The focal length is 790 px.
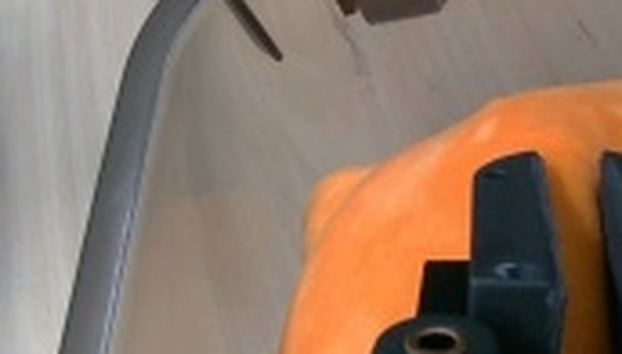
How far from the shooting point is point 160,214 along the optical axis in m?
0.139

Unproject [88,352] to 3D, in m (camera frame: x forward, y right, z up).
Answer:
(0.126, -0.031, -0.026)

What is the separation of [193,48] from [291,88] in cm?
2.7

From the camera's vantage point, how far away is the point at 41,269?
0.314 m

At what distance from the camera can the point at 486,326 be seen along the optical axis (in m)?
0.074

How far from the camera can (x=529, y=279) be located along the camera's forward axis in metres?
0.073

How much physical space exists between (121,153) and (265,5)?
4.2cm

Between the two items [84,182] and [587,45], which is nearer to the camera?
[587,45]

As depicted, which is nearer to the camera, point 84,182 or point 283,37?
point 283,37

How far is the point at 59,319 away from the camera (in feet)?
0.984

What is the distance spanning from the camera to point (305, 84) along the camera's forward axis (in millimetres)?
177

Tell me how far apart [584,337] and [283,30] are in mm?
102

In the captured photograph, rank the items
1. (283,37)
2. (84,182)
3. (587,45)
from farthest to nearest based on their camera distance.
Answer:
1. (84,182)
2. (587,45)
3. (283,37)

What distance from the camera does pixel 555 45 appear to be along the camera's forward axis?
0.900 ft

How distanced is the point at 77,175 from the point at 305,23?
187 millimetres

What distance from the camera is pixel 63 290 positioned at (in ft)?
1.002

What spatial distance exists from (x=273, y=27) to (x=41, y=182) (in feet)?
0.648

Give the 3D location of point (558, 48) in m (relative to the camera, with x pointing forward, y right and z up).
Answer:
(0.273, 0.089, 0.047)

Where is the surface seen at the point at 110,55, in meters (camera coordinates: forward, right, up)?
(0.358, -0.082, 0.052)

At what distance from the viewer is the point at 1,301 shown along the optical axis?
0.314 metres

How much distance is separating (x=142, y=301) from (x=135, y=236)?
0.011 metres

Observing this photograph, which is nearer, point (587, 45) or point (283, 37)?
point (283, 37)

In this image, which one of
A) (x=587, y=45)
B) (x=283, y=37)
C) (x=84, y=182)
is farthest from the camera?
(x=84, y=182)
